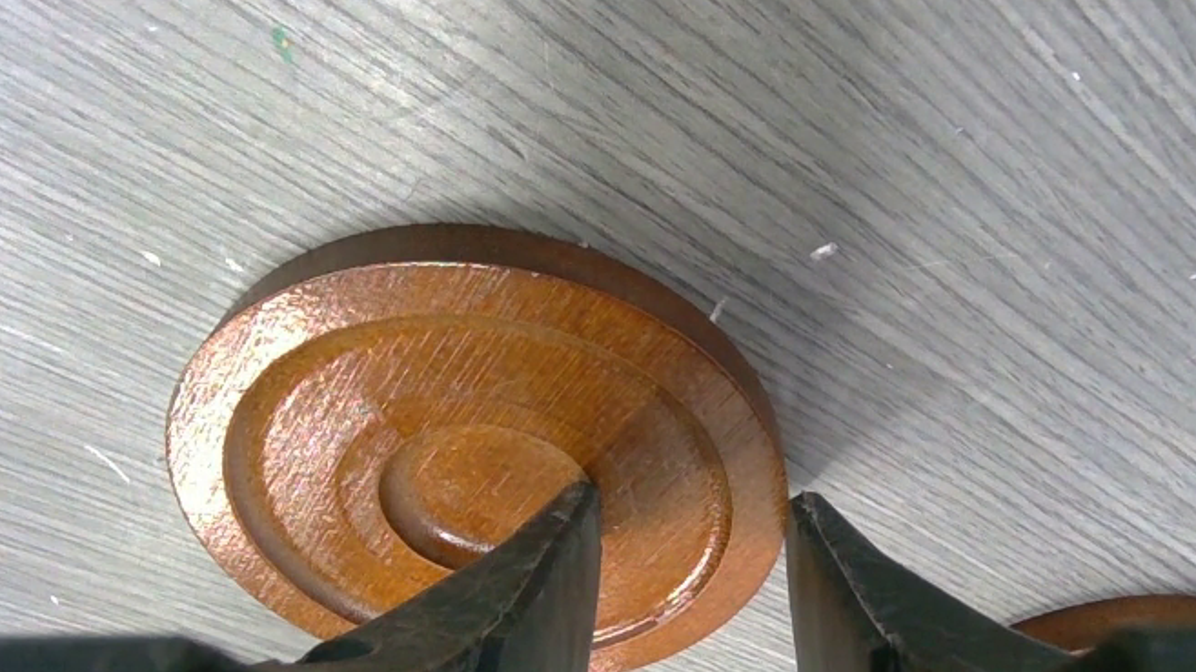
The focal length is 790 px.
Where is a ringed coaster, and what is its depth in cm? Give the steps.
Pixel: (452, 366)
Edges: (175, 398), (784, 487)
Span in pixels = sqrt((784 - 175)^2 + (487 - 398)^2) = 615 px
Physical span: about 10.2 cm
Depth = focal length * physical span / span in pixels = 790 * 10.2 / 615 = 13.1 cm
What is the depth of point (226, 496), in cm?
13.8
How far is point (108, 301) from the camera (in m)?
0.12
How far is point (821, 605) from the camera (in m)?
0.10
